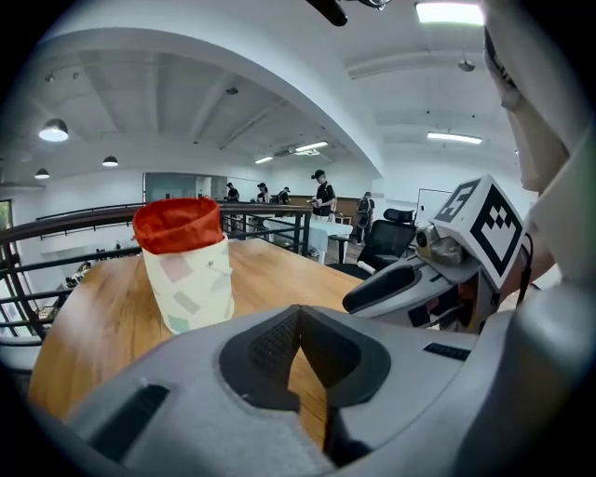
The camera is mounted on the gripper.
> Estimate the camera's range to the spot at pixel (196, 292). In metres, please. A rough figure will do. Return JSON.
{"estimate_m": 0.21}
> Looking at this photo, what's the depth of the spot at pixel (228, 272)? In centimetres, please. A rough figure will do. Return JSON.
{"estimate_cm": 29}
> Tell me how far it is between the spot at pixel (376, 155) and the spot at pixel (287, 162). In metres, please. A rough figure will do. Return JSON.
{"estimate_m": 4.31}
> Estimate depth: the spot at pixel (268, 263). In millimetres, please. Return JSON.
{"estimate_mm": 648}
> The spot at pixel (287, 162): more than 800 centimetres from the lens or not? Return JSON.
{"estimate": false}
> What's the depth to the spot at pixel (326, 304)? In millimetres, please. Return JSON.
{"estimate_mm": 394}
